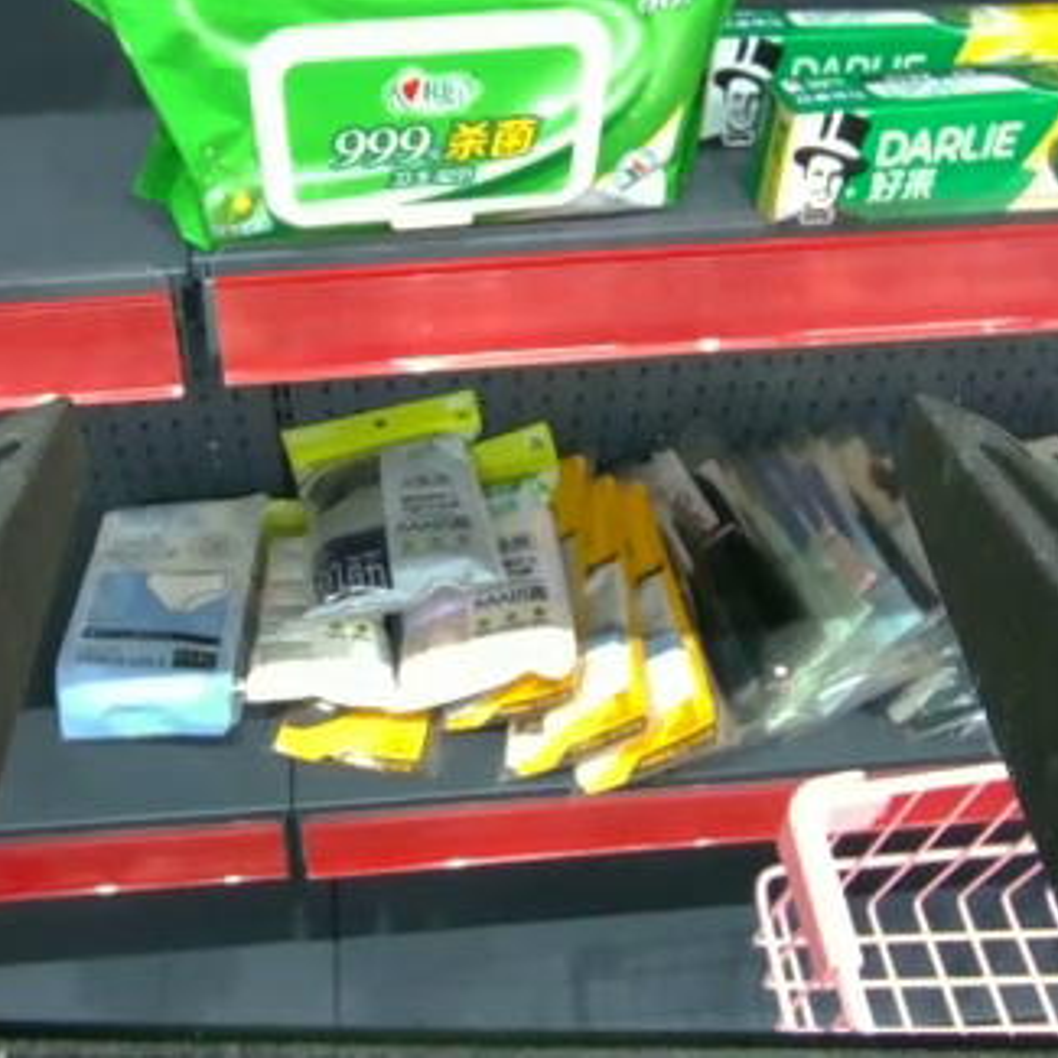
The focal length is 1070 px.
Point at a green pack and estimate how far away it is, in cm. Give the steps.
Position in the image: (418, 53)
Opposite edges: (140, 79), (712, 44)
Size in pixels = √((712 - 140)² + (79 - 44)²) = 573 px
Real size ≈ 18.2 cm
Distance from the camera = focal length · real size / size in pixels = 1070 · 18.2 / 573 = 34.0 cm
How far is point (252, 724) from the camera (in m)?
0.703
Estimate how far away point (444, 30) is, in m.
0.322
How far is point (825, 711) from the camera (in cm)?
66.1
